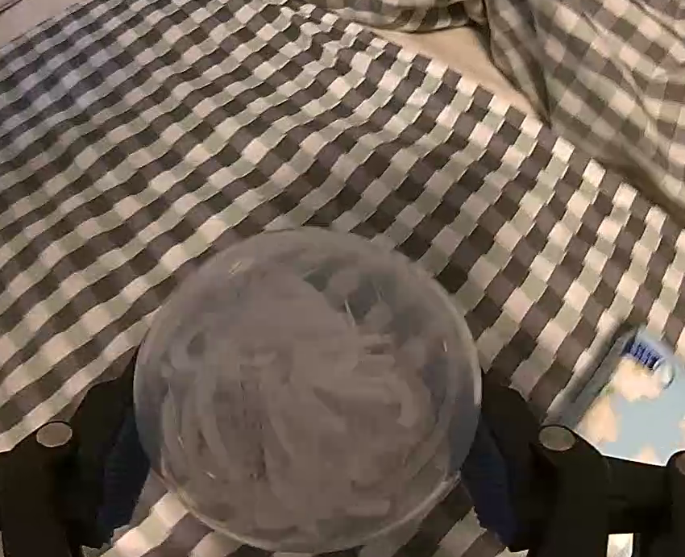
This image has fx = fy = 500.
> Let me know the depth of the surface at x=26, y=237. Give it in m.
Estimated at 0.186 m.
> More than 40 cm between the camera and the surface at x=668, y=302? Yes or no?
No.
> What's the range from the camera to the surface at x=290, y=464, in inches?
Depth: 3.4 in.
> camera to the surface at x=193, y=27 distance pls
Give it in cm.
It's 24.5 cm away.
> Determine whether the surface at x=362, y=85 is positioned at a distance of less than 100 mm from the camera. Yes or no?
No.
